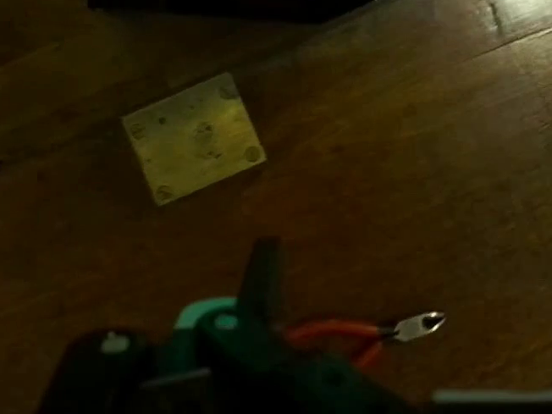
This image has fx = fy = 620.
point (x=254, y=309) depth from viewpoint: 13 centimetres
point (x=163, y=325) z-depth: 45 centimetres
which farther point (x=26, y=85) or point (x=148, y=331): point (x=26, y=85)
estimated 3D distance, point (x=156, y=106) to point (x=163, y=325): 15 centimetres
